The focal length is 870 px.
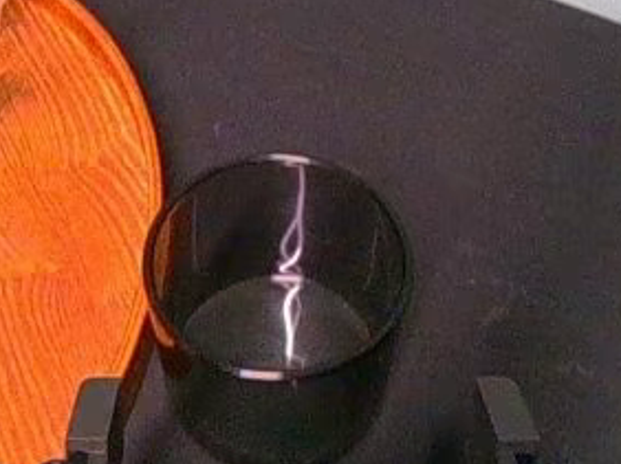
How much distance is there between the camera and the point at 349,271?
25.3cm

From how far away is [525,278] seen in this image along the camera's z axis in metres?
0.278

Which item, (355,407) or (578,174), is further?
(578,174)

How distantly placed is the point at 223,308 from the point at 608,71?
0.584 ft

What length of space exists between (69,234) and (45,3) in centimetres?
11.3

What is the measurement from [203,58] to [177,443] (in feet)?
0.510

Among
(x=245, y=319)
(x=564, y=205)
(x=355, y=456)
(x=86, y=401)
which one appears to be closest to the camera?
(x=86, y=401)

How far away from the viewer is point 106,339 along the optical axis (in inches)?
10.07

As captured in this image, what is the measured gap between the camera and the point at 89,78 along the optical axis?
1.050 ft

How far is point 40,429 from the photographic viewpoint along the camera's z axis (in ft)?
0.784

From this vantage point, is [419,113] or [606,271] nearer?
[606,271]

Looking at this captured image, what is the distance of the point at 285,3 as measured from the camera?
35.5 cm

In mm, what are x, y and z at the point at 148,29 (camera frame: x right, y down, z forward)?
(-66, -83, 345)

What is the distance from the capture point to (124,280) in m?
0.268

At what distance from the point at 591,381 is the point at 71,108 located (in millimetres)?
197

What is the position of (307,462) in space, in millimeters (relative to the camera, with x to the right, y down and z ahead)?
(-1, 60, 234)

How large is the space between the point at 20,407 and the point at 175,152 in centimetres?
10.5

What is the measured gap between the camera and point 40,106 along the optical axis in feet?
1.024

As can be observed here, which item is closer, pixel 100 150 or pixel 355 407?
pixel 355 407

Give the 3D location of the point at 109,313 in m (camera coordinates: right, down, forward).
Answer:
(-0.061, 0.024, 0.261)

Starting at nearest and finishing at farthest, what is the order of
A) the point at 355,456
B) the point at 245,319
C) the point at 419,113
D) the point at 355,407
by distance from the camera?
the point at 355,407 < the point at 355,456 < the point at 245,319 < the point at 419,113

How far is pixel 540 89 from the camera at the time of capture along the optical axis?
12.90 inches
